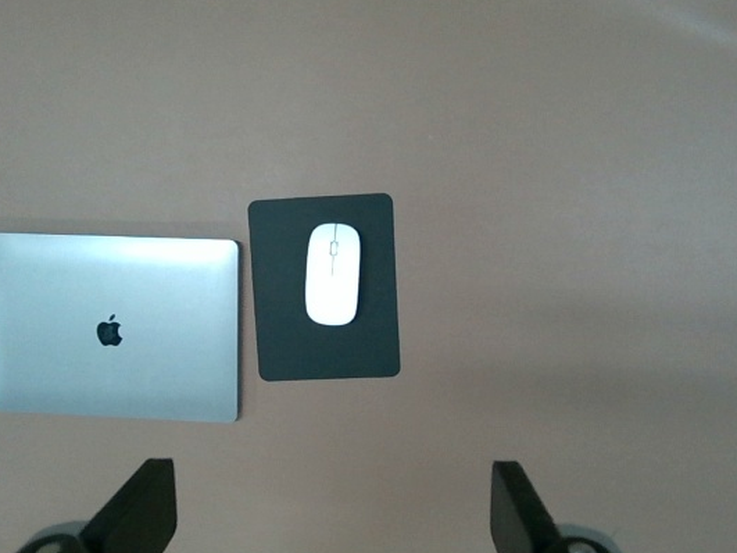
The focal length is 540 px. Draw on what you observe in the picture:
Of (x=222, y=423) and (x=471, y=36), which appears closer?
(x=471, y=36)

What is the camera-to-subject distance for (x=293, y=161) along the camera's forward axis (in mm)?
605

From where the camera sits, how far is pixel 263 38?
0.60 meters

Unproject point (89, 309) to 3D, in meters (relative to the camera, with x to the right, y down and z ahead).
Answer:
(-0.323, 0.038, 0.617)

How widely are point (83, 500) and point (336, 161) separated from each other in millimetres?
506

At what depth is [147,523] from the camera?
13.1 cm

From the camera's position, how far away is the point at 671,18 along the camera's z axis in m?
0.58

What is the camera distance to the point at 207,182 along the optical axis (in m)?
0.61

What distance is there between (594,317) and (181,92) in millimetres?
530

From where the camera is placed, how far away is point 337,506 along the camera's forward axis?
0.63 metres

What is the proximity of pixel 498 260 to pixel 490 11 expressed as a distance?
27.1 centimetres

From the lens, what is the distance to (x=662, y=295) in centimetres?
60.2

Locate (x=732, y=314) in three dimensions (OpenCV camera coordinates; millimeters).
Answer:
(409, 43, 601)

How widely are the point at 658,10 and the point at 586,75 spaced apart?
10.2 cm

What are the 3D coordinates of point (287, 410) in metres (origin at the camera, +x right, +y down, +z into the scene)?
(-0.094, 0.157, 0.625)

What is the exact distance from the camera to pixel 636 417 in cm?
61.2

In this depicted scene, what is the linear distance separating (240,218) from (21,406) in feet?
1.14

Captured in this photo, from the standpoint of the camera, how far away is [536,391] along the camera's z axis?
0.61 meters

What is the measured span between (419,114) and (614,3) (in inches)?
9.44
